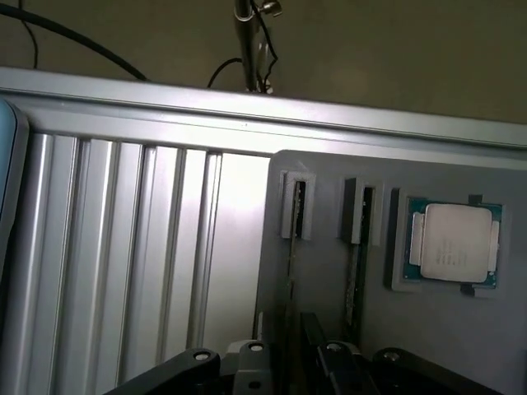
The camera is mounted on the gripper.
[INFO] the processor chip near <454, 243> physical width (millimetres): 52
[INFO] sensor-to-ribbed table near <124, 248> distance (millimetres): 197
